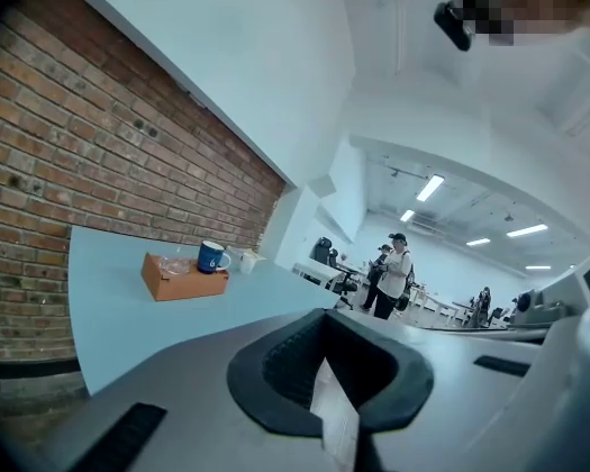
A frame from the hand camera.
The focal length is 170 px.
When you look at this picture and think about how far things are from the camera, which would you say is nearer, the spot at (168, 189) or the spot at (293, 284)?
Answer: The spot at (168, 189).
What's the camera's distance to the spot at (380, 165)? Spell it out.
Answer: Ten feet.
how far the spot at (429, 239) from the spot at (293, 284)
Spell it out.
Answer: Seventeen feet.
